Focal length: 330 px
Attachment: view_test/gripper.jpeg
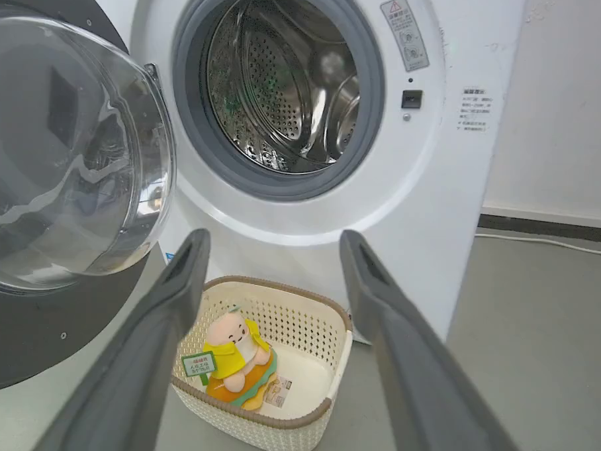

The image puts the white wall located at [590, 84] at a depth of 75.7 centimeters.
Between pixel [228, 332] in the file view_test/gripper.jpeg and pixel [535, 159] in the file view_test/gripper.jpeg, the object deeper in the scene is pixel [535, 159] in the file view_test/gripper.jpeg.
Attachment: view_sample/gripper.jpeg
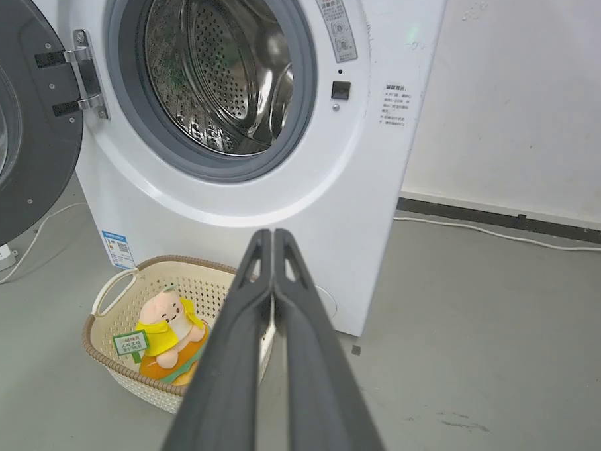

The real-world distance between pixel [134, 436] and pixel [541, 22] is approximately 114.9 centimeters.
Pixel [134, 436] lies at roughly 50.3 centimeters from the camera.
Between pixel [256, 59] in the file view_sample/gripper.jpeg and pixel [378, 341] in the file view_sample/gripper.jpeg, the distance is 70.2 centimeters.
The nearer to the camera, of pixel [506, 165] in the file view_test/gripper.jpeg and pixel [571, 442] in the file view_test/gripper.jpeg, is pixel [571, 442] in the file view_test/gripper.jpeg.
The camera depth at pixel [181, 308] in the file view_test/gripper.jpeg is 8.5 centimeters.
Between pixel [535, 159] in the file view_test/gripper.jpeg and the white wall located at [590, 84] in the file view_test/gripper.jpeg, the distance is 19.4 centimeters.
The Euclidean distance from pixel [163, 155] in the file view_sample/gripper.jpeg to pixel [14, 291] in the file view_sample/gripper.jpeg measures 57.8 centimeters.
